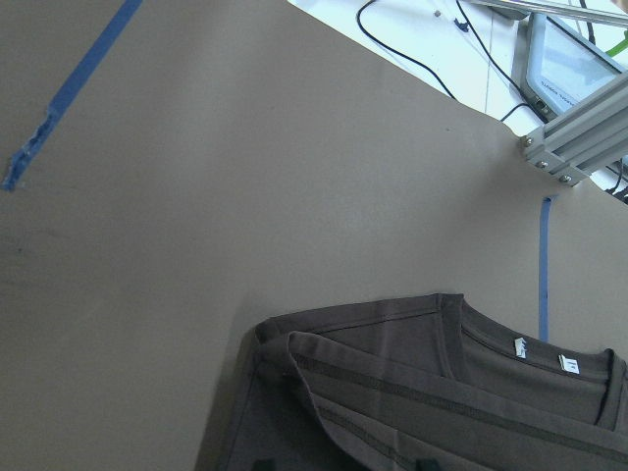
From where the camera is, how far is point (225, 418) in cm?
25.7

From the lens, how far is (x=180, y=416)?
248 millimetres

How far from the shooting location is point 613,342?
419 mm

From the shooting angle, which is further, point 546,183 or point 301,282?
point 546,183

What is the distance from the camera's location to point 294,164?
341 millimetres

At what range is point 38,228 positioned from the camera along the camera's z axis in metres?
0.251

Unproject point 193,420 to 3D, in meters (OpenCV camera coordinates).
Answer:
(-0.066, 0.100, 0.250)

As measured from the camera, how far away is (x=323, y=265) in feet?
1.048

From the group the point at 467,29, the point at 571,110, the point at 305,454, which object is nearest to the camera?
the point at 305,454

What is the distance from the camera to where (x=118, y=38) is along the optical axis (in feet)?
1.035

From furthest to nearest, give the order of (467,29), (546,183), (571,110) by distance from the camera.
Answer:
(467,29) > (546,183) > (571,110)

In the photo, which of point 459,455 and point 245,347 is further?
point 459,455

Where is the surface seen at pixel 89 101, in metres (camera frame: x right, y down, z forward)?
(-0.143, -0.087, 0.290)

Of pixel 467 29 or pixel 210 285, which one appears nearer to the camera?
pixel 210 285

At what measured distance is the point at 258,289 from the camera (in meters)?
0.293

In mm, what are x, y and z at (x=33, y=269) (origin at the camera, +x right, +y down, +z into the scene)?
(-150, 17, 243)

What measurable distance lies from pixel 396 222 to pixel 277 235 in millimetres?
104

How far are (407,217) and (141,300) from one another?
0.693 ft

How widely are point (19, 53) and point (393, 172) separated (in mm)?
275

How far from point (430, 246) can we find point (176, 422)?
0.227 metres

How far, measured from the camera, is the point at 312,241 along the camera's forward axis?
1.059 feet

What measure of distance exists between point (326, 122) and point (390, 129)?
0.206 feet

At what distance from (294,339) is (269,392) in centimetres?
3.6
